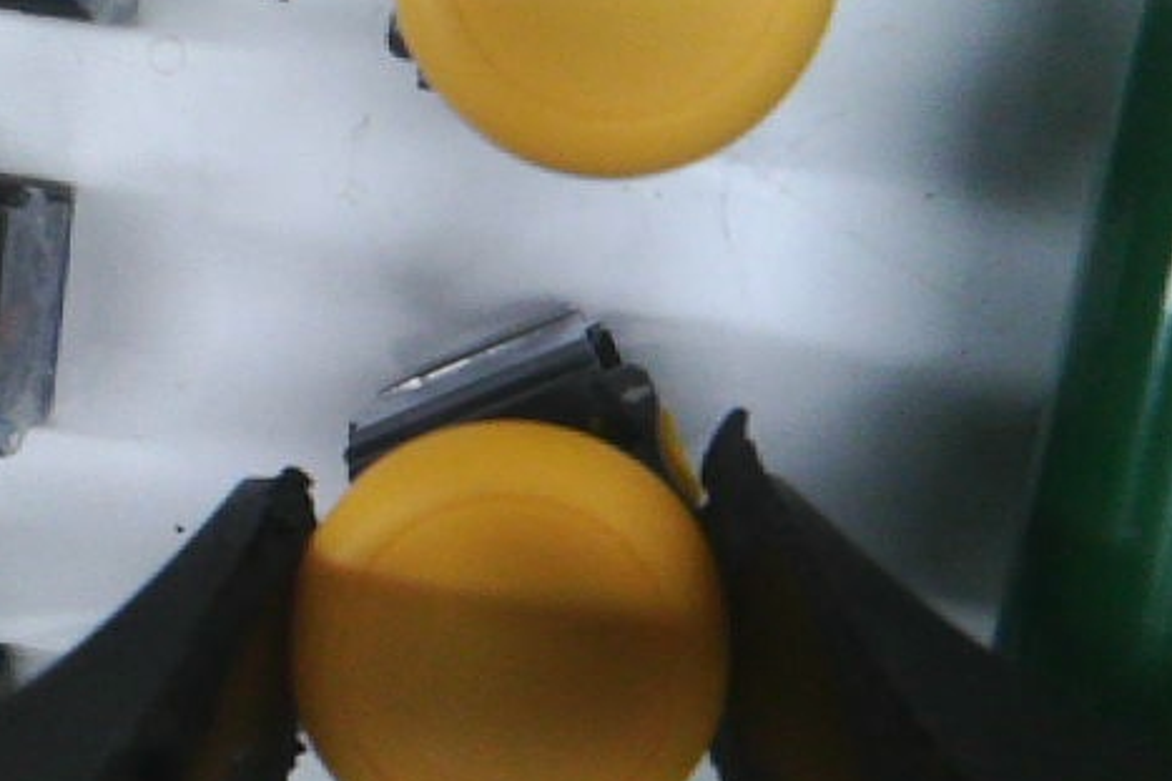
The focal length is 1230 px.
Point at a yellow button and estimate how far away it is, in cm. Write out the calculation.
Pixel: (513, 646)
Edges: (294, 644), (724, 644)
Apparent size = 724 - 294 = 430 px
Physical size ≈ 3.8 cm
Distance from the camera = focal length · physical size / apparent size = 1230 · 3.8 / 430 = 10.9 cm
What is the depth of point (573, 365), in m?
0.156
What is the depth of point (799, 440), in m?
0.185
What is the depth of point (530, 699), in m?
0.108
